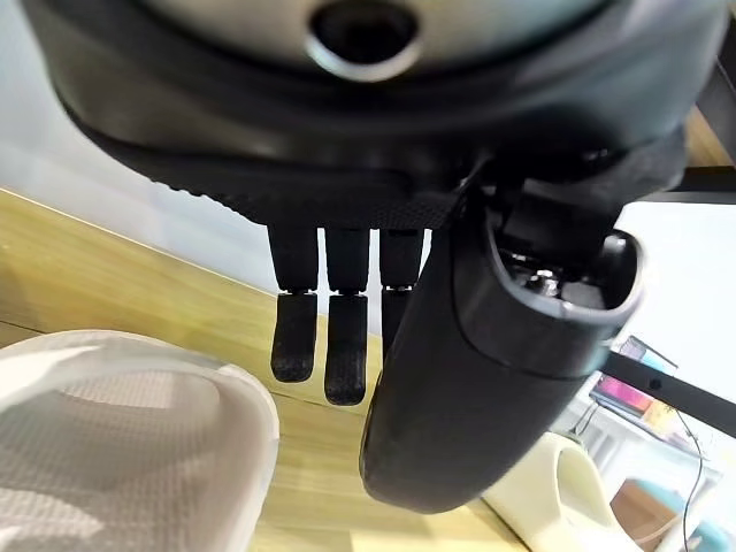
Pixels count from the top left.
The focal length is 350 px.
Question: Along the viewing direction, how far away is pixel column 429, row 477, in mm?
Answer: 74 mm

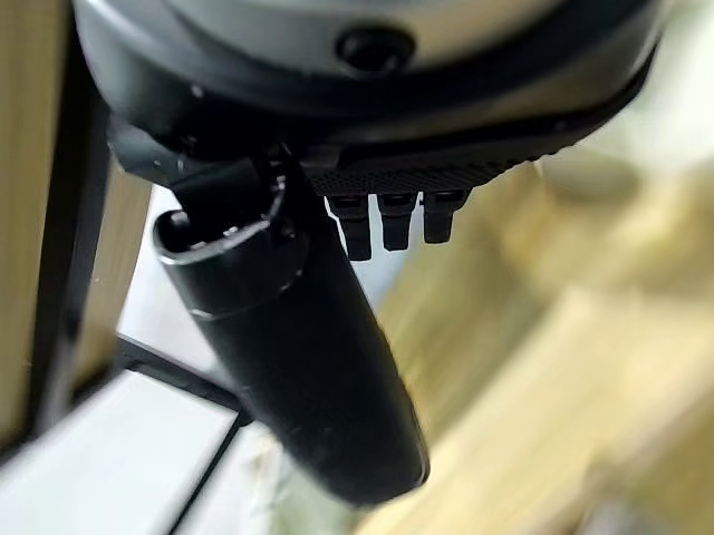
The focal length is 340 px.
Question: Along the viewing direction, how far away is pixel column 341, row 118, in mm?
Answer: 48 mm

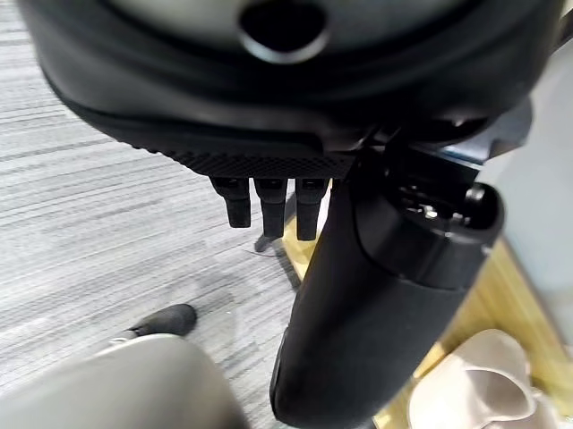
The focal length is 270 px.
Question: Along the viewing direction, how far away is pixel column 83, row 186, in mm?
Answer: 523 mm

